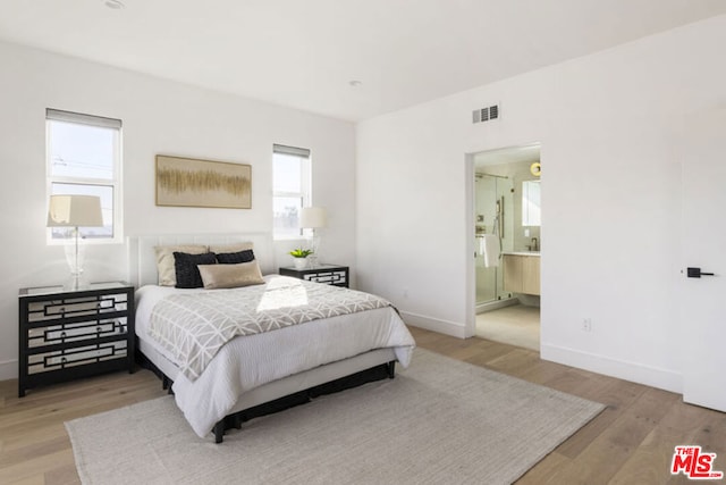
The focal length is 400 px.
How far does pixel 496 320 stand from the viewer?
5.44 m

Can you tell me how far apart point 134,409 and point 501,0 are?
3.74 meters

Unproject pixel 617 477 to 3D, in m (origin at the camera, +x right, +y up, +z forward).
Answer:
(1.28, -1.18, 2.04)

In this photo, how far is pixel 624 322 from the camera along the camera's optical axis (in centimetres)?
338

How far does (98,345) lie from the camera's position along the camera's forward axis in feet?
11.2

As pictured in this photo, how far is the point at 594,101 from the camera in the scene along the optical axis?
3.50 meters

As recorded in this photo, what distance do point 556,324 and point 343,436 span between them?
241cm

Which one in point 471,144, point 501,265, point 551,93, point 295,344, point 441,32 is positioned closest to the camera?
point 295,344

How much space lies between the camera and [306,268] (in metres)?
4.96

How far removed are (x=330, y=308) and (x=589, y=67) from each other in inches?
119

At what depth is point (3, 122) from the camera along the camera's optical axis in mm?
3361

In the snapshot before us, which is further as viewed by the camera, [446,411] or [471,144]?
[471,144]

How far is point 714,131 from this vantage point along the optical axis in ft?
9.13

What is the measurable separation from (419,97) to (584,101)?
1770mm

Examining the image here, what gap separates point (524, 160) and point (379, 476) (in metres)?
5.67

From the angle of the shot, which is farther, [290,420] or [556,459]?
[290,420]

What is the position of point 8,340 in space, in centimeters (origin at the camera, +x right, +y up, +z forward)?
(-299, -82, 341)

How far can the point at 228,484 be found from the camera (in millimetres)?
1988

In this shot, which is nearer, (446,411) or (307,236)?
(446,411)

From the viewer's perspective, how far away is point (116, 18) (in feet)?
9.66

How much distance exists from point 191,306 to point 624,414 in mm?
3119

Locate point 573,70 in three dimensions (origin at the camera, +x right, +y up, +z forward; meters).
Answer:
(1.88, 1.53, 3.62)

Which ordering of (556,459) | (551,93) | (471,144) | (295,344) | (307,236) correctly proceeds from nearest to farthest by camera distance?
(556,459)
(295,344)
(551,93)
(471,144)
(307,236)
